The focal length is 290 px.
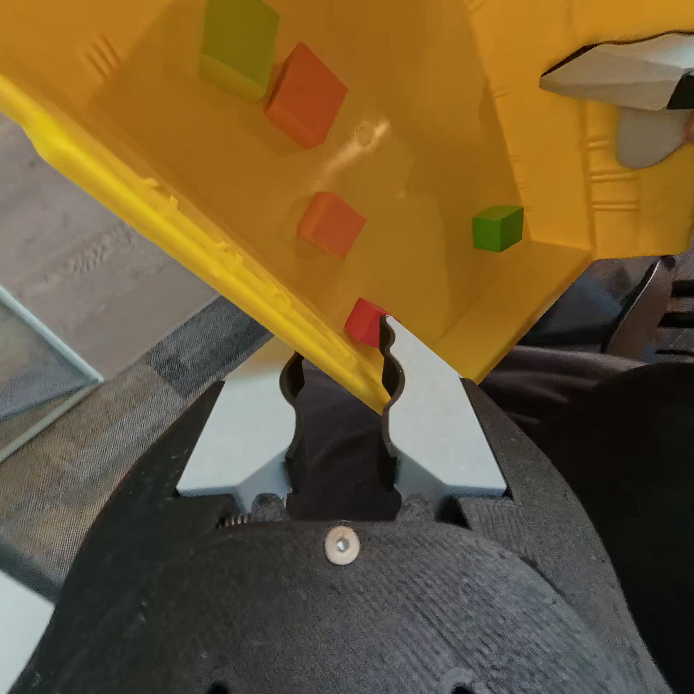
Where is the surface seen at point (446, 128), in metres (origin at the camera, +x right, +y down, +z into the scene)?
(0.064, -0.141, 0.188)

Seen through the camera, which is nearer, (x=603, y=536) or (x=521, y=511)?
(x=521, y=511)

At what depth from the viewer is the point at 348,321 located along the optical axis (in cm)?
20.8

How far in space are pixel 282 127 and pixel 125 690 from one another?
189 mm

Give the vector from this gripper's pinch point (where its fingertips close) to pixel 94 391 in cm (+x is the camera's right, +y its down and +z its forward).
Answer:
(-82.3, 16.0, 79.8)

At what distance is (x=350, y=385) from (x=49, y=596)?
150.6 centimetres

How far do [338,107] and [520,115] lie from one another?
0.420 ft

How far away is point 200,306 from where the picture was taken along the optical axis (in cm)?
101.0

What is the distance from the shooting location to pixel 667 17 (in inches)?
5.07

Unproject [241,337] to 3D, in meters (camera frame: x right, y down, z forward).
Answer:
(-0.382, -0.035, 1.059)

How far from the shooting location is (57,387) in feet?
3.026

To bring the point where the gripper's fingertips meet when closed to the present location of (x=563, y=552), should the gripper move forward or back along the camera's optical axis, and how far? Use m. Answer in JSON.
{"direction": "back", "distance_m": 0.100}

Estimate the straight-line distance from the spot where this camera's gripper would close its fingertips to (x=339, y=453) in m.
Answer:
0.148

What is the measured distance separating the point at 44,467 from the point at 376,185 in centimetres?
133.2

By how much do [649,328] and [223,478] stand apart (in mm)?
880

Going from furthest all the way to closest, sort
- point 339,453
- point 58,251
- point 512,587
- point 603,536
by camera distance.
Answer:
point 58,251 → point 339,453 → point 603,536 → point 512,587

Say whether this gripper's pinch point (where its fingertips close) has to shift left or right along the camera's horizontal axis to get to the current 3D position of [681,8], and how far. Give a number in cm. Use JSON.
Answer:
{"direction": "right", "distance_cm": 14.4}

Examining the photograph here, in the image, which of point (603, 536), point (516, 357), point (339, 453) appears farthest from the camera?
point (516, 357)

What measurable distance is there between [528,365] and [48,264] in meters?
1.265

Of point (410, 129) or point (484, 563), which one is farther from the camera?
point (410, 129)

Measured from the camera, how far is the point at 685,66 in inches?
4.83

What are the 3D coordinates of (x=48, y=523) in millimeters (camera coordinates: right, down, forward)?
(-972, 574, 949)

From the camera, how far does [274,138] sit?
149mm

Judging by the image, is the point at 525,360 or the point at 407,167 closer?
the point at 407,167

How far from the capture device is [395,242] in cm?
20.7

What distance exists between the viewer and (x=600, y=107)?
0.526 feet

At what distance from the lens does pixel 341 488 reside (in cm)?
23.6
